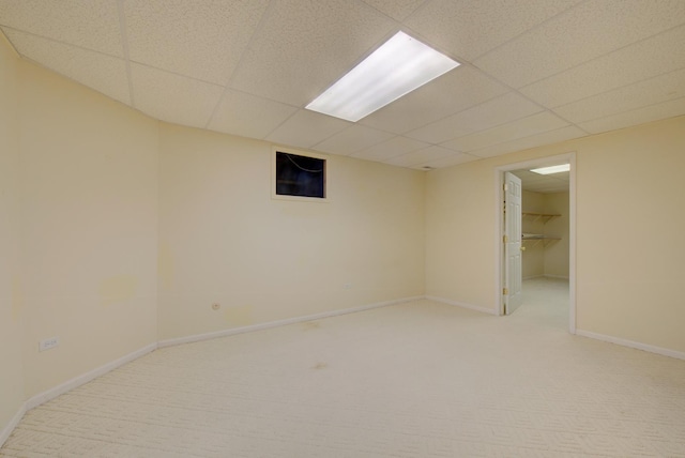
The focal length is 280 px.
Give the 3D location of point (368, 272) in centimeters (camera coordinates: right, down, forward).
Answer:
(43, 71, 453)

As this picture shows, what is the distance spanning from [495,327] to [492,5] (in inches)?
138

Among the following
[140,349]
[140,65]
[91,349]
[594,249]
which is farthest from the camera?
[594,249]

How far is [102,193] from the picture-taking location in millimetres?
2398

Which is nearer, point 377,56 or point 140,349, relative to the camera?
point 377,56

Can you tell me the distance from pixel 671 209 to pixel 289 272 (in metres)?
4.21

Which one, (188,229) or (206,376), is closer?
(206,376)

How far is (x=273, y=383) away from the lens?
2.27 metres

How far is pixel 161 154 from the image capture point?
295 cm

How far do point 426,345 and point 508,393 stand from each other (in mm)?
991

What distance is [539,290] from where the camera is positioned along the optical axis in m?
5.98

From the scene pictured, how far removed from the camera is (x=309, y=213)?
154 inches

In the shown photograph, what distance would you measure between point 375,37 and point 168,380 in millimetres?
2982

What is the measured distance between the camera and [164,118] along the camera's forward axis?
9.33ft

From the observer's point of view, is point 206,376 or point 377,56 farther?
point 206,376

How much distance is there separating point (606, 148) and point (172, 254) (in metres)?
5.03

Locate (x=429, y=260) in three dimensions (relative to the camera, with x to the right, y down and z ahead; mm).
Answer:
(1625, 588, 5156)

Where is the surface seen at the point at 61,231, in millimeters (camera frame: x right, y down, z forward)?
(-2153, 21, 2121)

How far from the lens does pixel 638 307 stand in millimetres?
2967

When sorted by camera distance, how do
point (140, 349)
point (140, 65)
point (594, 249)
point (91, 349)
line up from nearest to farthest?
point (140, 65) → point (91, 349) → point (140, 349) → point (594, 249)

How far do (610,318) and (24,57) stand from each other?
5.79 m

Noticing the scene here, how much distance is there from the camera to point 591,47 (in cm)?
169

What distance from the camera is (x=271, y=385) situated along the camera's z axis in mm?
2234
